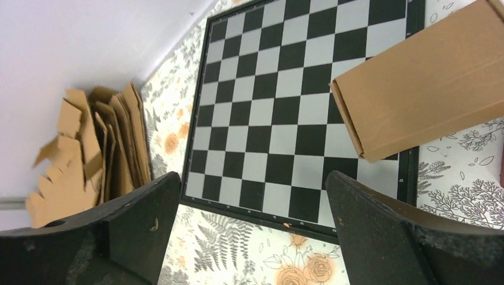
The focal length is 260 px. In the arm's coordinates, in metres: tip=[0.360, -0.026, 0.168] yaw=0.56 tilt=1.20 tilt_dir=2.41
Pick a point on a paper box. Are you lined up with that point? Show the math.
Paper box: at (422, 84)
Spot straight below the gripper: (336, 189)
Error right in the picture ≈ 0.087 m
Error up in the picture ≈ 0.080 m
Picture right, in the arm's axes = (cos(yaw), sin(yaw)) = (cos(0.56), sin(0.56)) = (0.847, 0.531)
Picture up, in the arm's axes = (-sin(yaw), cos(yaw)) = (-0.531, 0.847)
Move = error right × picture right + error up × picture up = 0.087 × (0.847, 0.531) + 0.080 × (-0.531, 0.847) = (0.031, 0.114) m
Goal = tip + move = (0.360, -0.026) + (0.031, 0.114) = (0.391, 0.088) m
Length of the move = √(0.031² + 0.114²) = 0.118 m
Lined up (within 0.02 m)? 0.118 ≥ 0.02, so no
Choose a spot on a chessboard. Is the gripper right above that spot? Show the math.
Chessboard: at (267, 113)
Spot straight below the gripper: (336, 189)
Error right in the picture ≈ -0.081 m
Error up in the picture ≈ 0.100 m
Picture right, in the arm's axes = (cos(yaw), sin(yaw)) = (cos(0.56), sin(0.56)) = (0.847, 0.531)
Picture up, in the arm's axes = (-sin(yaw), cos(yaw)) = (-0.531, 0.847)
Move = error right × picture right + error up × picture up = -0.081 × (0.847, 0.531) + 0.100 × (-0.531, 0.847) = (-0.122, 0.042) m
Goal = tip + move = (0.360, -0.026) + (-0.122, 0.042) = (0.238, 0.016) m
Length of the move = √((-0.122)² + 0.042²) = 0.129 m
Lined up (within 0.02 m)? 0.129 ≥ 0.02, so no
